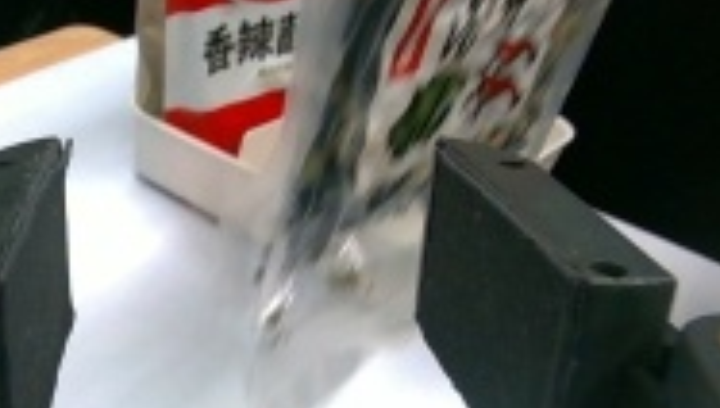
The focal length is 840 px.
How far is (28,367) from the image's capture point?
0.081 meters

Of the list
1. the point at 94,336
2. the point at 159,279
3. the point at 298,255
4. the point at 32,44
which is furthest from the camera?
the point at 32,44

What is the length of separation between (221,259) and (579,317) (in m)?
0.403

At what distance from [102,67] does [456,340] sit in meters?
0.601

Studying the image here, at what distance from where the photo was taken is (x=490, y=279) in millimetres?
99

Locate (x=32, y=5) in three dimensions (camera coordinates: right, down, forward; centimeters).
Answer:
(-60.5, -37.0, 148.3)

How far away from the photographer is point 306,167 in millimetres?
216

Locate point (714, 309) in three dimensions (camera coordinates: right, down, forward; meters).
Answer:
(0.218, 0.068, 0.576)

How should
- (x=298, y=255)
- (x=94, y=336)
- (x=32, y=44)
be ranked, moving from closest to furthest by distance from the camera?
1. (x=298, y=255)
2. (x=94, y=336)
3. (x=32, y=44)

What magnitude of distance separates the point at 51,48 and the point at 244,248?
0.330m

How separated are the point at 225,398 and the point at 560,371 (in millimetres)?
317

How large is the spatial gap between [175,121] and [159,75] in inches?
1.23

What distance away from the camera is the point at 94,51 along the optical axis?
0.674 meters

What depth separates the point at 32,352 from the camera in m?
0.083

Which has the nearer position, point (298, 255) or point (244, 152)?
point (298, 255)

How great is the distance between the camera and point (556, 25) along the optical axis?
0.941 feet

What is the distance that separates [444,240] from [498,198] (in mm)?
14

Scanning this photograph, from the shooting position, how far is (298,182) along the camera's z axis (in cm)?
21.6

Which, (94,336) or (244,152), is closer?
(94,336)

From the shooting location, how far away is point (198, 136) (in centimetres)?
49.2

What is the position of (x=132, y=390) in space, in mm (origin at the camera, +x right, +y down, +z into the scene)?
(-104, 86, 368)

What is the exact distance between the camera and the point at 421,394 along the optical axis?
423 mm
